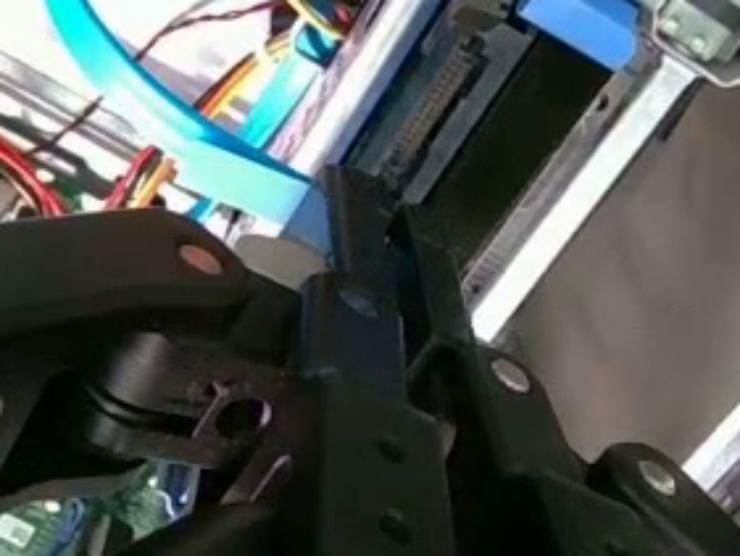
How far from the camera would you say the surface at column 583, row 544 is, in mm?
Roughly 93 mm.

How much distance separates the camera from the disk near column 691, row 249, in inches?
Roughly 10.0 in.

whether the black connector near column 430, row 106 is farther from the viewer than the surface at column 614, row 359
no

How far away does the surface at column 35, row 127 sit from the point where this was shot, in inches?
I'd estimate 12.5 in.

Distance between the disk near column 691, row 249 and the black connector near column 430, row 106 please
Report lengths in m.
It comes to 0.114 m.

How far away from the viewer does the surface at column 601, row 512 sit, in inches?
That's 3.9 in.

